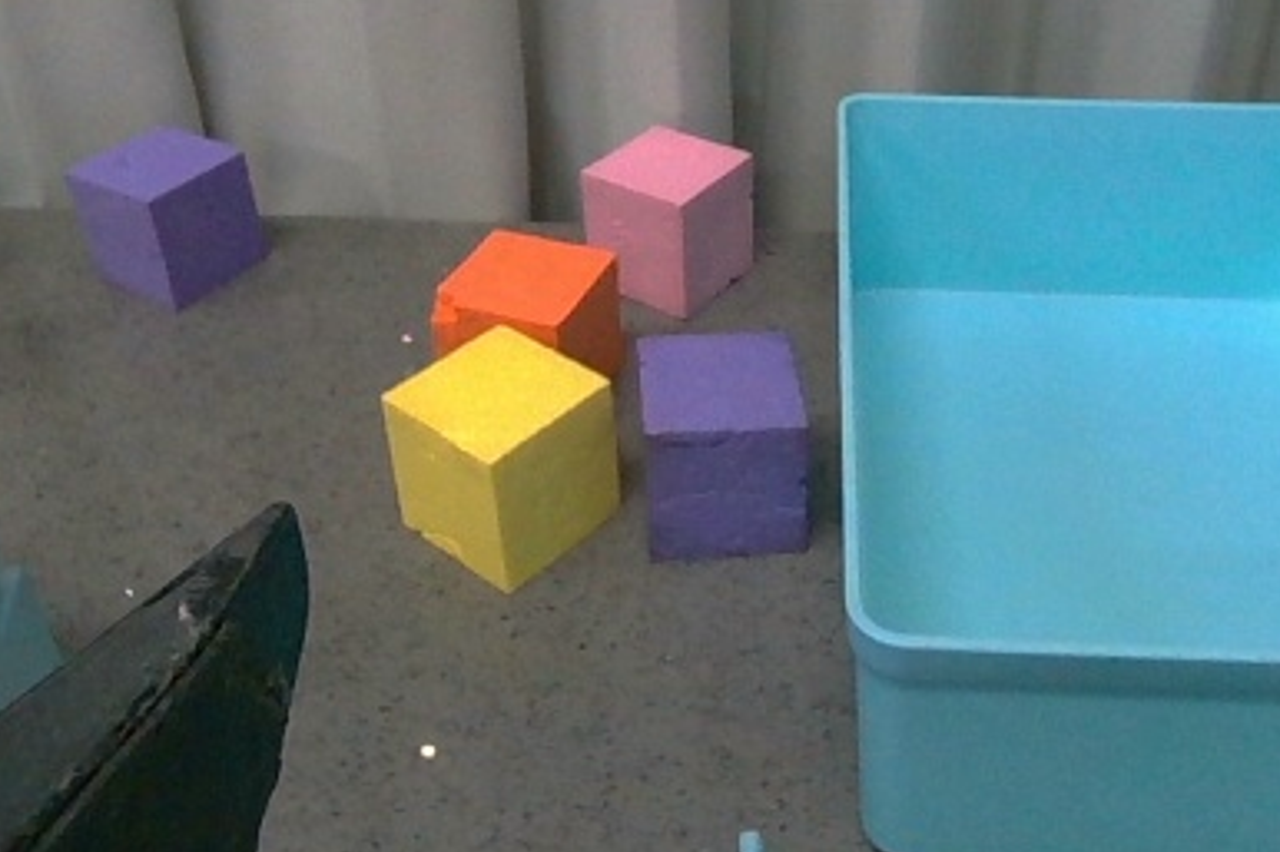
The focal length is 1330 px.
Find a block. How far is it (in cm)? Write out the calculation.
Pixel: (502, 435)
Endpoints: (444, 359), (569, 546)
Size in pixels = √((569 - 444)² + (546 - 359)²) = 225 px
Physical size ≈ 8.3 cm
Depth = focal length · physical size / size in pixels = 1330 · 8.3 / 225 = 49.1 cm
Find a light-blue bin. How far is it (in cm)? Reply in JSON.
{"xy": [1172, 346], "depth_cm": 60.7}
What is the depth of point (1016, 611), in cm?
46.4
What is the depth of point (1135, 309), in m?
0.633
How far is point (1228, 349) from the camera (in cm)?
60.3
